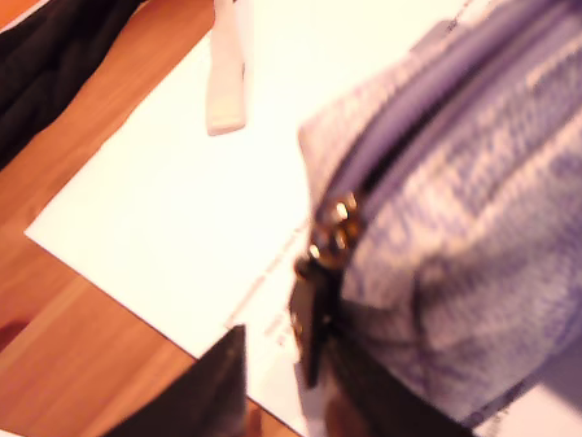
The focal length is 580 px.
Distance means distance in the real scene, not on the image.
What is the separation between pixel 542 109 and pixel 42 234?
0.185m

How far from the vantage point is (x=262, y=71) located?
0.237m

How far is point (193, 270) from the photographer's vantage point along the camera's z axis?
19.4 centimetres

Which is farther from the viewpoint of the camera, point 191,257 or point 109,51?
point 109,51

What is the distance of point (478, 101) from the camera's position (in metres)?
0.098

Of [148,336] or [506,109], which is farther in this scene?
[148,336]

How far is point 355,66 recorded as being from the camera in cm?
22.6

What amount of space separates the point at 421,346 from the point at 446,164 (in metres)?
0.039

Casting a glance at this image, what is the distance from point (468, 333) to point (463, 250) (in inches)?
0.89

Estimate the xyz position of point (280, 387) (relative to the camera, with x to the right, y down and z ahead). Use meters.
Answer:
(-0.003, 0.047, 0.166)

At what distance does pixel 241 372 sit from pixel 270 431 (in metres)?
0.050

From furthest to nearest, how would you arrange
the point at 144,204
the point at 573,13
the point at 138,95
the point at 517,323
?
the point at 138,95, the point at 144,204, the point at 517,323, the point at 573,13

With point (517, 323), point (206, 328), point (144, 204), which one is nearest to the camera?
point (517, 323)

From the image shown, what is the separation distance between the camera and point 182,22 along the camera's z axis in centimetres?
26.9

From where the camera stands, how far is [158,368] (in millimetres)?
178

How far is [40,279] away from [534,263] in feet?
0.547

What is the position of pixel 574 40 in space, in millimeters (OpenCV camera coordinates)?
(44, -27, 93)

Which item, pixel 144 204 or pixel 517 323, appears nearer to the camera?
pixel 517 323

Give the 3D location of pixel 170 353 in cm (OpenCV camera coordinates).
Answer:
(-3.7, 4.2, 18.0)

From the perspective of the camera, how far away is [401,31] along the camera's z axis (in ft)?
0.753

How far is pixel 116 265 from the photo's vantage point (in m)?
0.203

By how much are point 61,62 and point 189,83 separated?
0.065 meters

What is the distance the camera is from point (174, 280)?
0.635 ft
